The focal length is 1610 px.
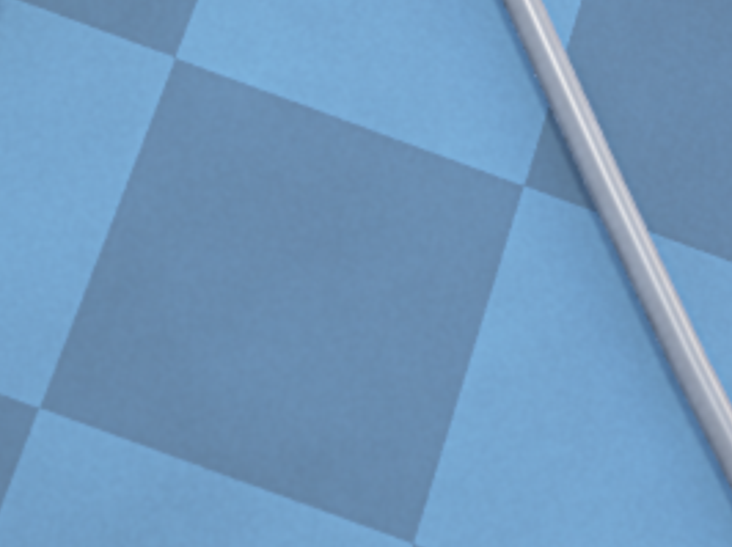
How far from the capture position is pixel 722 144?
0.186 m

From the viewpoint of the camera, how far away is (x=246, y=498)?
0.168 m

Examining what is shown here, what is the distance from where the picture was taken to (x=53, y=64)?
0.174m

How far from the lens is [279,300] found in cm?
17.3

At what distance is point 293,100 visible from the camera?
17.8 centimetres

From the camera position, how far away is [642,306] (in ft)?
0.584
